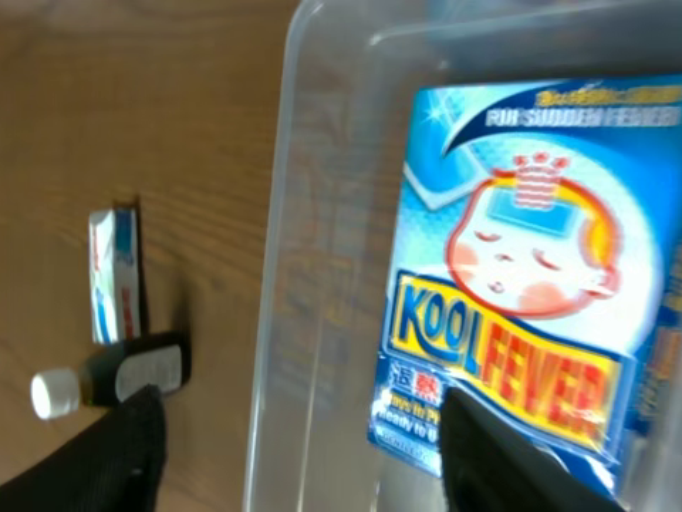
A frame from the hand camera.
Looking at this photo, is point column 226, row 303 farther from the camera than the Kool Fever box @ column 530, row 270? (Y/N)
Y
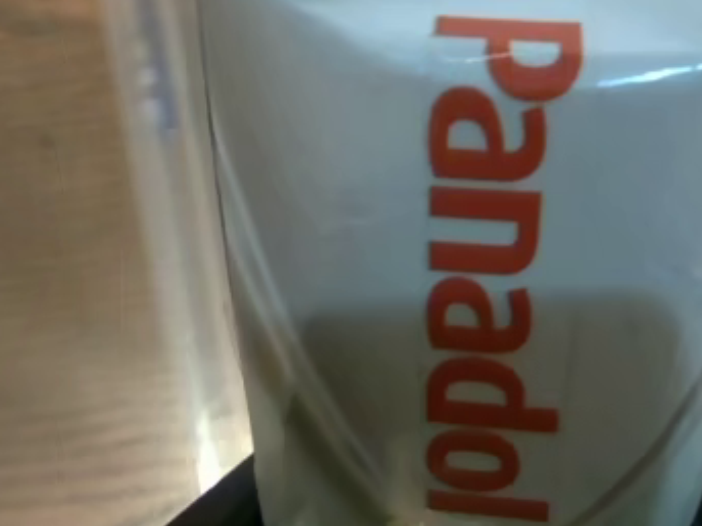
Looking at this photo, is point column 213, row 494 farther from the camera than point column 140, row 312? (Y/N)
N
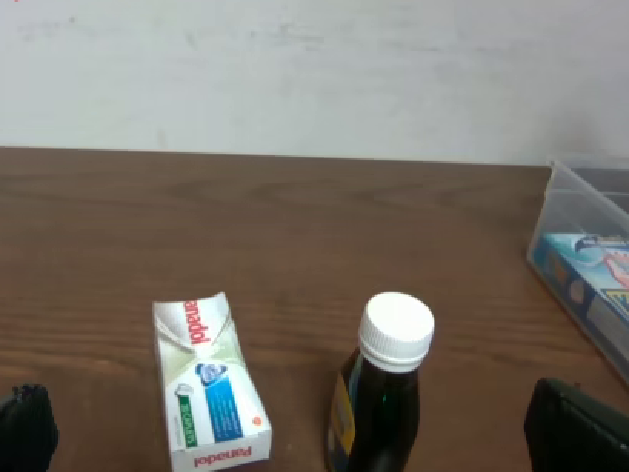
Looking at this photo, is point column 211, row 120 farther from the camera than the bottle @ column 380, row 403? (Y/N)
Y
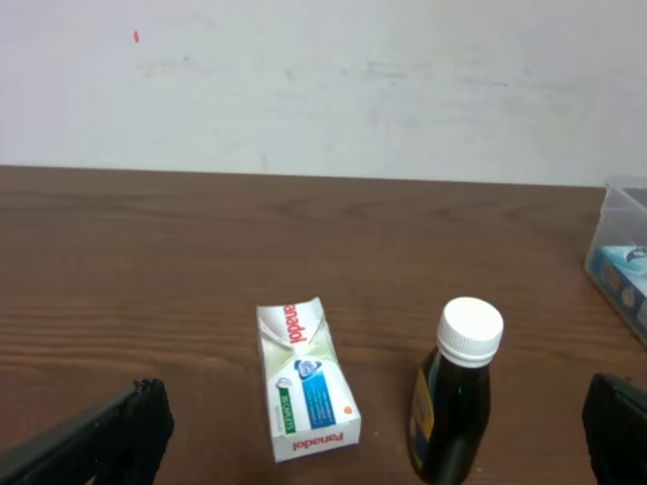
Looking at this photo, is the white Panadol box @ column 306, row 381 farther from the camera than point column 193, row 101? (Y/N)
N
